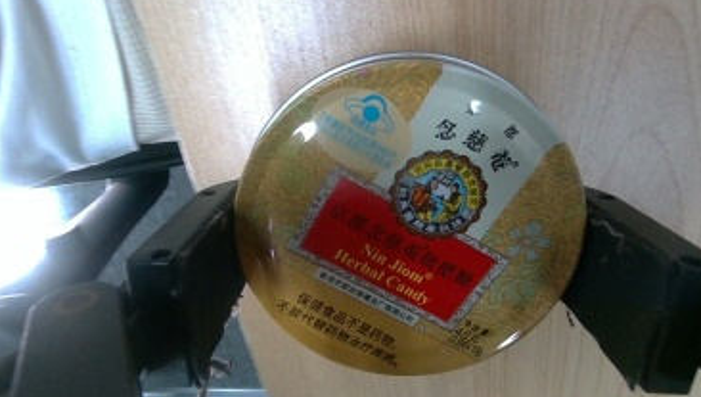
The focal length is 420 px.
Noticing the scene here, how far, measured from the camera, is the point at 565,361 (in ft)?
0.470

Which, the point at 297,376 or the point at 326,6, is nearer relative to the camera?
the point at 326,6

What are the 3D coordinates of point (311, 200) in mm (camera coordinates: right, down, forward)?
(-7, 0, 78)

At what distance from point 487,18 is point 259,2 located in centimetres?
5.7

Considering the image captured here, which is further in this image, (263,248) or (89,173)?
(89,173)

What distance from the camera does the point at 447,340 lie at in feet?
0.282

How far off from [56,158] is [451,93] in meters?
0.217

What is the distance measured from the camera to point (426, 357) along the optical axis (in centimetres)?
8.7

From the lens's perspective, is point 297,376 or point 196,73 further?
point 297,376

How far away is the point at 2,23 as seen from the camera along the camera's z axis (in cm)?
15.3

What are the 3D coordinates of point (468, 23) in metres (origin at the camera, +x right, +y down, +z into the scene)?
(0.029, -0.043, 0.101)

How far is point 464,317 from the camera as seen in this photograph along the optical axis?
0.276 ft

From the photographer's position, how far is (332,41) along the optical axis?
0.107 meters

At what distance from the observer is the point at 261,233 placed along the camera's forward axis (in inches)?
3.23

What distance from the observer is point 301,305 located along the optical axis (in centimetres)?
8.6

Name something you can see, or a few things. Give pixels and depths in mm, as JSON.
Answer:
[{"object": "table", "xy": [678, 73], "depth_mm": 100}]

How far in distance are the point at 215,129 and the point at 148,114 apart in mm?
91
